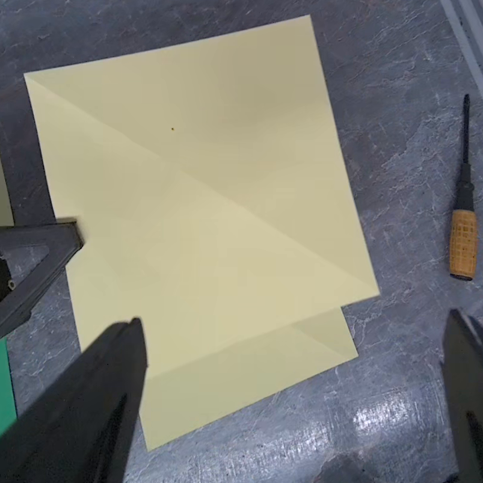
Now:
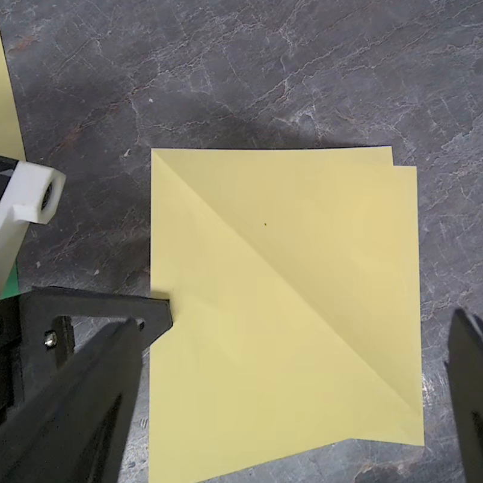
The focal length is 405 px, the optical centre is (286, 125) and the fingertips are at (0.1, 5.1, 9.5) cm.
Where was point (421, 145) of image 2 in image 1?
[364, 165]
